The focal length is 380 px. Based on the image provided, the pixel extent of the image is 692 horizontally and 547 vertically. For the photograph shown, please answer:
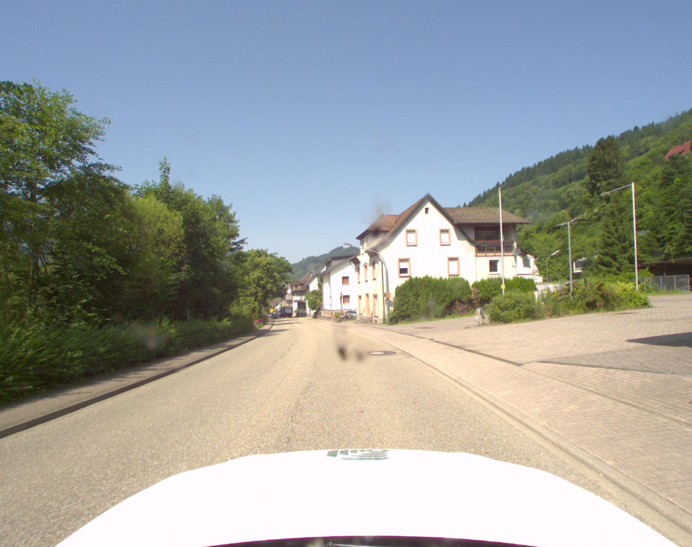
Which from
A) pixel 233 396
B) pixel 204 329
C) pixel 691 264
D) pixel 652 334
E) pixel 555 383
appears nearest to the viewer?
pixel 555 383

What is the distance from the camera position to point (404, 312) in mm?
30388

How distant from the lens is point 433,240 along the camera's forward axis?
36.4 meters

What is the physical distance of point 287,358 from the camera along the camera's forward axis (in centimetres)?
1217

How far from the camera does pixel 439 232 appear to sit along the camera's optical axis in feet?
120

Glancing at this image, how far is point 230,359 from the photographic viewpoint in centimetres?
1295

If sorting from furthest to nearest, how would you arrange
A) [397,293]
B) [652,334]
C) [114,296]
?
[397,293]
[114,296]
[652,334]

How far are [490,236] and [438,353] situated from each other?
109 feet

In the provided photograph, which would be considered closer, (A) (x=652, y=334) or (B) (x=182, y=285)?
(A) (x=652, y=334)

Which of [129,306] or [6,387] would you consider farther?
[129,306]

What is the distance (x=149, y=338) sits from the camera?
41.5 feet

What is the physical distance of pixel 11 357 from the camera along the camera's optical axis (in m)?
7.12

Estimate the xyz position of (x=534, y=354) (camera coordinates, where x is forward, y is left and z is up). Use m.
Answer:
(9.21, -4.70, -2.00)

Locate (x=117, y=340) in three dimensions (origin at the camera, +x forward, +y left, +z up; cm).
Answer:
(1063, 642, -187)

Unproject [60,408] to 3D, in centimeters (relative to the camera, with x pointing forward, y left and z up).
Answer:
(645, 491, -230)

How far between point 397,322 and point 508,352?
20.9 m

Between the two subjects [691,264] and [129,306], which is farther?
[691,264]

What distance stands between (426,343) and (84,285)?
12.6 meters

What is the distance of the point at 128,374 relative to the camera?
9.99m

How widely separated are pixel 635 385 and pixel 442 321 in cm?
2169

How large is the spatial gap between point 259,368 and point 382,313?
25.7m

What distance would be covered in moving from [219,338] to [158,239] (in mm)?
5855

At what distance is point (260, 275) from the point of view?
172 feet
